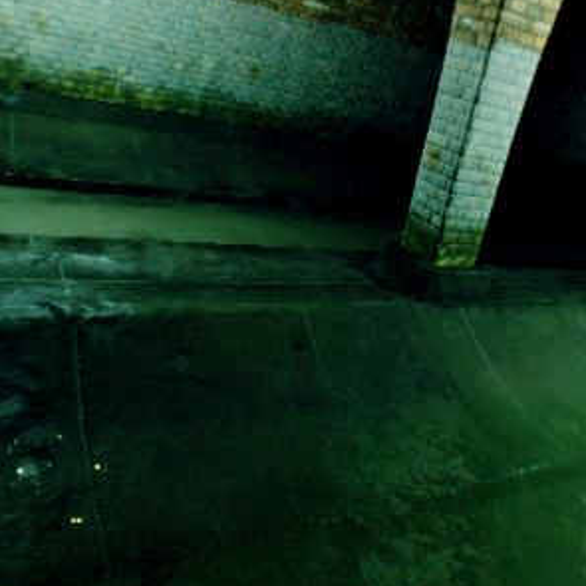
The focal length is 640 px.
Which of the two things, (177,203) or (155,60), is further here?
(155,60)

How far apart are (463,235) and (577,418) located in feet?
4.76

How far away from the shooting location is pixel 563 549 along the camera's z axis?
3.12 metres

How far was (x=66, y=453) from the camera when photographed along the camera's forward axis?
2.95 m

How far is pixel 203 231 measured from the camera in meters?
6.48

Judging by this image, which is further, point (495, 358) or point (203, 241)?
point (203, 241)

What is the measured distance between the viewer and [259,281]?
4259mm

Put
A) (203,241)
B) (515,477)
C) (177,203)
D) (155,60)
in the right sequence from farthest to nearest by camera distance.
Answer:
(155,60), (177,203), (203,241), (515,477)

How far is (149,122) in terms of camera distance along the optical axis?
26.8 feet

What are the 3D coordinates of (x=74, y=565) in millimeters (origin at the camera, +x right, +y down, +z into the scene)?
(-707, 901, 2529)

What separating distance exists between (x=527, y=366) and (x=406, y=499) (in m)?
1.75

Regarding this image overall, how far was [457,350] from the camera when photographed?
425 centimetres

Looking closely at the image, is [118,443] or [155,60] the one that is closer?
[118,443]

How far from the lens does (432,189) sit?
4.47 metres

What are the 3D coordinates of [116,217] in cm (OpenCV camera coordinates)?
(-160, -76, 636)

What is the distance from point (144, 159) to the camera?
7.74 m

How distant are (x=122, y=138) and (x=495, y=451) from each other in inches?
236

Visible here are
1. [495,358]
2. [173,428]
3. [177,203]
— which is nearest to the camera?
[173,428]

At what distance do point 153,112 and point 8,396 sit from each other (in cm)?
574

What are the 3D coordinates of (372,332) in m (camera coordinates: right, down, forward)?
(0.52, 0.23, 4.06)

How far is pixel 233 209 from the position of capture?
7402 mm

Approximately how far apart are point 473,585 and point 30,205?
5009 mm

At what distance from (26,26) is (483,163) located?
5588 millimetres
